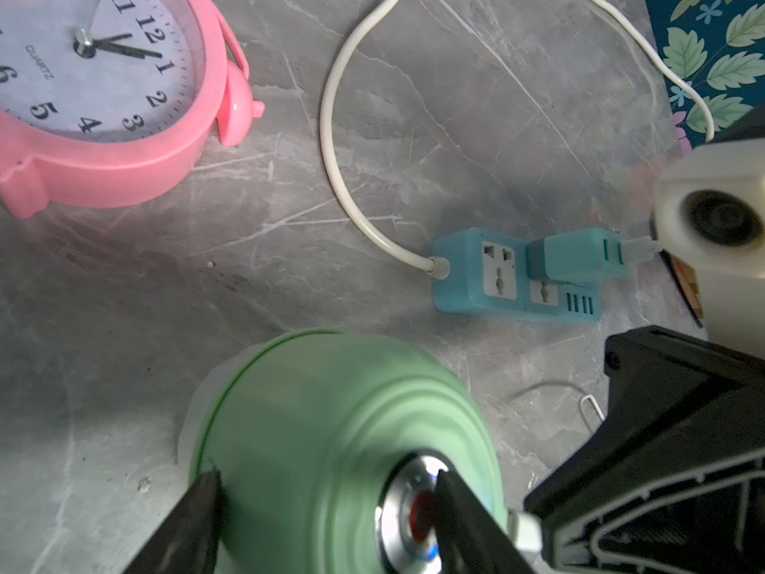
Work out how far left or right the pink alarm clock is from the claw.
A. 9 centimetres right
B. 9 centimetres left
B
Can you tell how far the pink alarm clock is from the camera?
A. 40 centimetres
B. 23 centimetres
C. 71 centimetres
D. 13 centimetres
D
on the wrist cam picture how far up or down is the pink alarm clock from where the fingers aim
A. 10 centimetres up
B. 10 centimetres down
A
